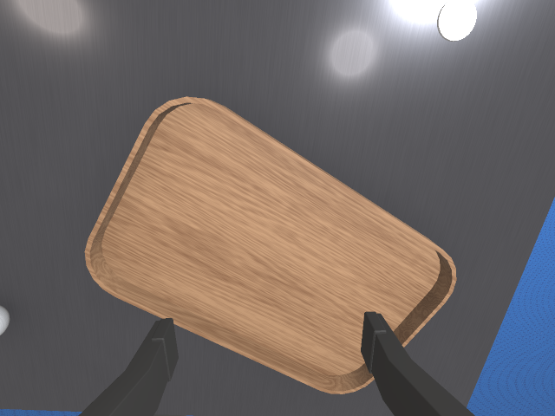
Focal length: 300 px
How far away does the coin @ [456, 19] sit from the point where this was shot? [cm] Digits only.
18.8
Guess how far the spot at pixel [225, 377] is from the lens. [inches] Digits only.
10.8
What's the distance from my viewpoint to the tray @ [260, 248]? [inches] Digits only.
9.1
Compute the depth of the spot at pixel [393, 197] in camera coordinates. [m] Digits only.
0.226
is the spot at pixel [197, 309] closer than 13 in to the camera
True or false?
True
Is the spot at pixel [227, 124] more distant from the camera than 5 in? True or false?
True
